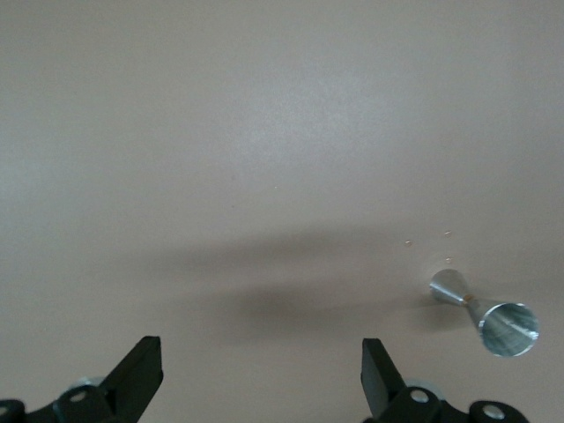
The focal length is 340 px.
The separation between the fingertips and the shiny steel cone-shaped cup measures 252 mm.
